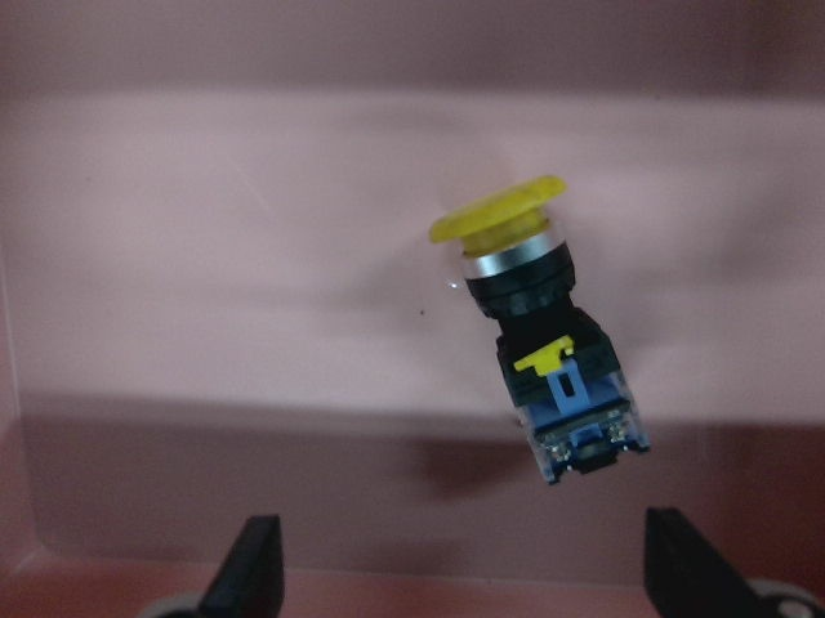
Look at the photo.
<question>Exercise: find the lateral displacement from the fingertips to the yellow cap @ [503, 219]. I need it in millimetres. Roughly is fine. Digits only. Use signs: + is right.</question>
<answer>10</answer>
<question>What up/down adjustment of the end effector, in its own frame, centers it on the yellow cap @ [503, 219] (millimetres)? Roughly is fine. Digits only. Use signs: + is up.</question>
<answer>81</answer>
